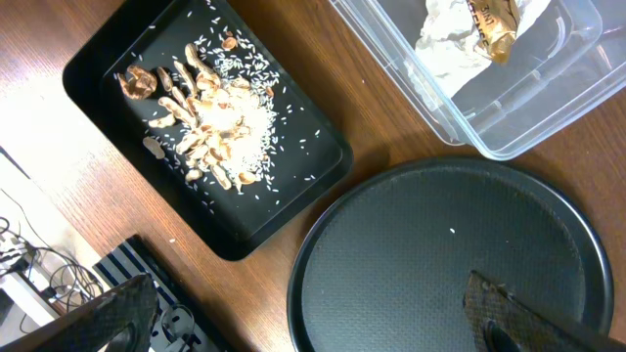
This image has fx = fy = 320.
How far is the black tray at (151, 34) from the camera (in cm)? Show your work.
Physical size: about 19.5 cm
Opposite edges: (142, 174), (271, 55)
Size in pixels = sqrt((271 - 142)^2 + (174 - 55)^2) = 176 px
Depth = focal length * physical size / size in pixels = 320 * 19.5 / 176 = 35.5 cm
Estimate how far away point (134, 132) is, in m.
0.365
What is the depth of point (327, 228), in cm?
37.1
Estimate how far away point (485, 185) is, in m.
0.352
